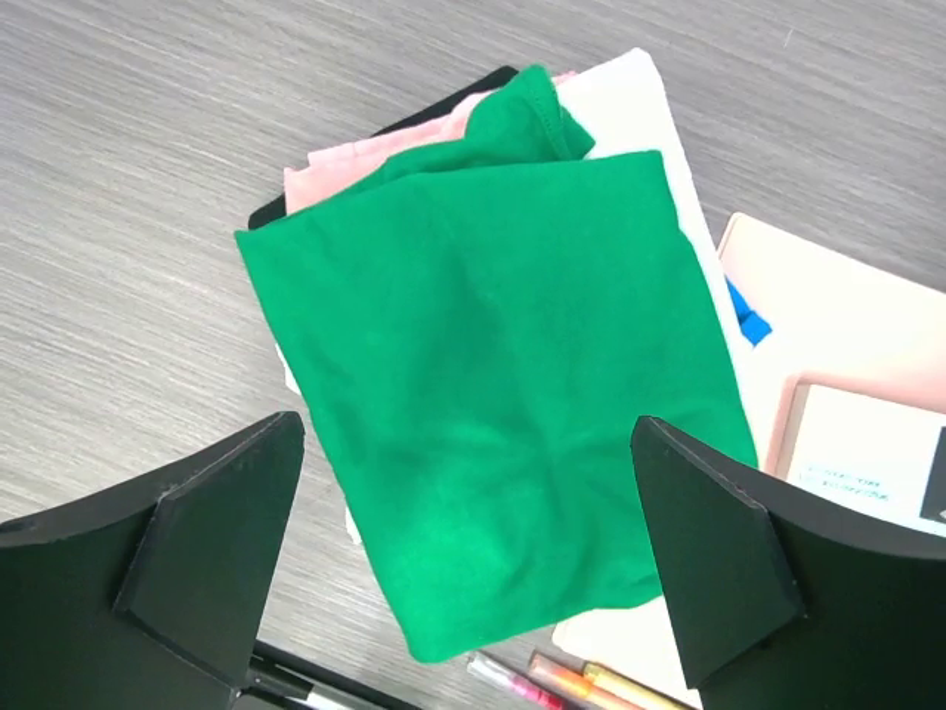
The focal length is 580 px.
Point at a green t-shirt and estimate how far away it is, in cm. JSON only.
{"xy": [481, 314], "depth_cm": 26.2}
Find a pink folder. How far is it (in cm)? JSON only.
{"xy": [859, 329], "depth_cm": 36.4}
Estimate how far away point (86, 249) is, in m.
0.375
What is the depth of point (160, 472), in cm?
9.8
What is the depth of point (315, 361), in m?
0.271
